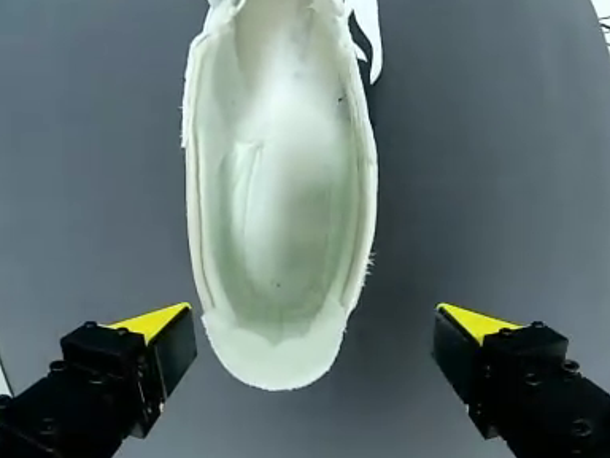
Input: What's the camera's distance to the spot at pixel (513, 16)? [cm]
Output: 21.3
Input: Say whether the spot at pixel (499, 164) is located less than 30 centimetres from the camera that shot this.
Output: yes
Input: Measure the straight-line distance from the spot at pixel (513, 16) to the spot at pixel (534, 96). [cm]
Output: 7.8
Input: Check whether the distance from the camera to the spot at pixel (56, 18) exceeds 40 centimetres.
Output: no
Input: Work out how far the spot at pixel (534, 96) is from the camera's viewpoint. [cm]
Output: 21.9
Input: Looking at this photo, what's the depth of the spot at pixel (571, 3)? [cm]
Output: 21.5
Input: How much distance separates the camera from the spot at pixel (54, 266)? [cm]
Output: 20.8
